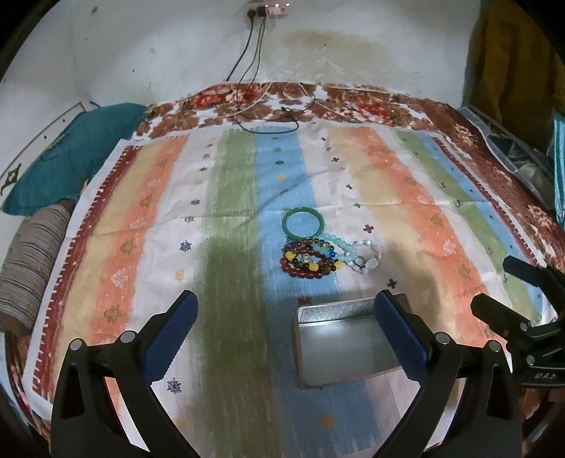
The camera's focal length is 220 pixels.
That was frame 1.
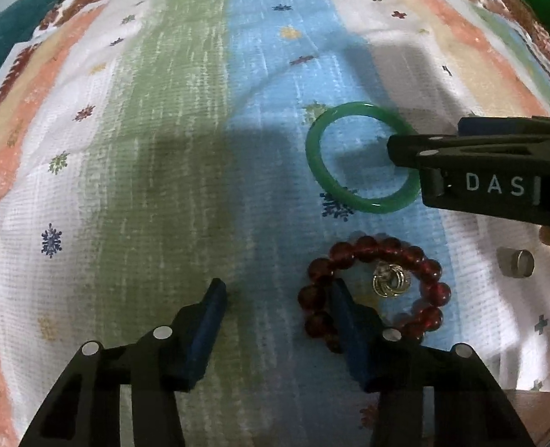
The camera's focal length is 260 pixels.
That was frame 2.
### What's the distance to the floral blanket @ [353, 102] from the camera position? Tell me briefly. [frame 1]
I'd estimate 29.9 in.

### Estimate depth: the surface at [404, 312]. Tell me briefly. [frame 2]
Maybe 4.5 in.

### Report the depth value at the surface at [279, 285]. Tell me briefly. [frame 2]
Roughly 4.7 in from the viewpoint.

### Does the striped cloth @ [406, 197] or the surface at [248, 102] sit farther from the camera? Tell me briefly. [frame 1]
I'd go with the surface at [248, 102].

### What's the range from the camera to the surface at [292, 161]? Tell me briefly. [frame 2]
Somewhere near 5.5 in.

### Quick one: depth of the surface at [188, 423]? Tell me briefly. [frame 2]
Depth: 3.6 in.

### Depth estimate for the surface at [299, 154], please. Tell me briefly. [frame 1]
It's roughly 21.1 in from the lens.

